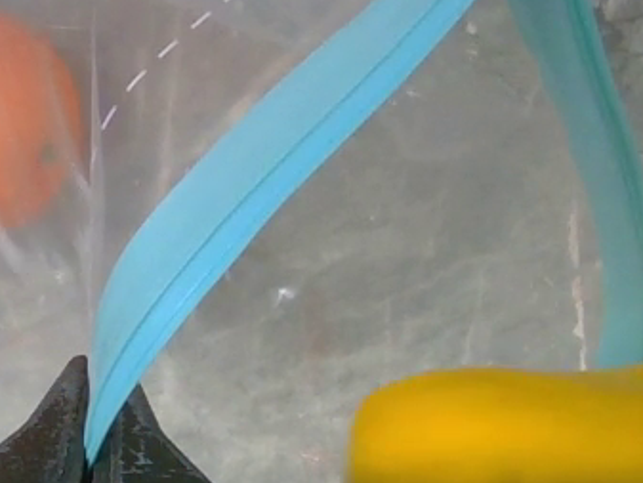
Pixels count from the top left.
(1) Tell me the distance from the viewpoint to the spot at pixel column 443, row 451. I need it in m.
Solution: The estimated depth of the spot at pixel column 443, row 451 from the camera is 0.101 m.
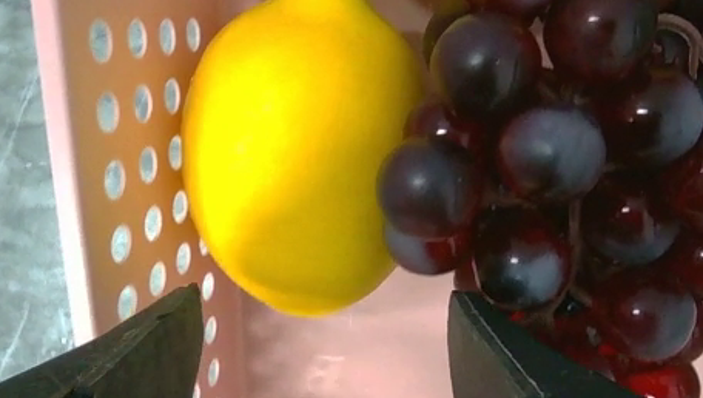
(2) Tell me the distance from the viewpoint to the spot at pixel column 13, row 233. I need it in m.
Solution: The estimated depth of the spot at pixel column 13, row 233 from the camera is 0.236 m.
